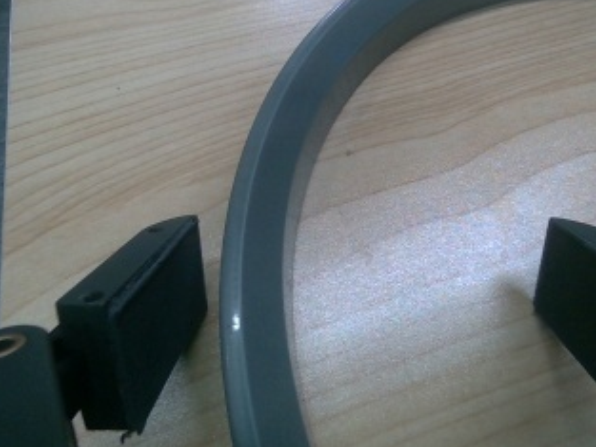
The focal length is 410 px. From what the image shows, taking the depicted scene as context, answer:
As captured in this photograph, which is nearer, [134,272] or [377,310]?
[134,272]

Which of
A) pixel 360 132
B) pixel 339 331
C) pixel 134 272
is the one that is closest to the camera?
pixel 134 272

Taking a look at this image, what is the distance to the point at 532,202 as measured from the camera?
0.111 m

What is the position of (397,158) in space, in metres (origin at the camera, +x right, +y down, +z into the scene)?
(0.029, -0.019, 0.120)

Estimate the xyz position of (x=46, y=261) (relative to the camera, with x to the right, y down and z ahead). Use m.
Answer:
(-0.065, 0.010, 0.113)

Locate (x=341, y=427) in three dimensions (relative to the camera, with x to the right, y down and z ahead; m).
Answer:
(0.010, 0.045, 0.090)

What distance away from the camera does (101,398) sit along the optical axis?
0.219 feet

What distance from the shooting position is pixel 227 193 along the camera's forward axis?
0.389 feet

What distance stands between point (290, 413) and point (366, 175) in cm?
6.9

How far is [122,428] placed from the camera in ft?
0.221

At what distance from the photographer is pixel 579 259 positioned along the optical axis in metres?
0.074

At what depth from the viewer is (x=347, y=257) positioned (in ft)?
0.353

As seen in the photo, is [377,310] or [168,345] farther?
[377,310]

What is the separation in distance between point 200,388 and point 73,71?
0.115 metres

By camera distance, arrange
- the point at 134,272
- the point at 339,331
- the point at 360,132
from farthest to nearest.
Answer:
the point at 360,132, the point at 339,331, the point at 134,272

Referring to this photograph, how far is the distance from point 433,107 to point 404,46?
2.8cm

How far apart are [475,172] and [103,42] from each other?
0.133 metres

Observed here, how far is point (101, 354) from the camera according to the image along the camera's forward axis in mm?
64

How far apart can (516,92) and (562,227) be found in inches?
2.69

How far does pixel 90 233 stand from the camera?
0.116m

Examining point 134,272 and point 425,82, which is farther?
point 425,82

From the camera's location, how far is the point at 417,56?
0.138 meters
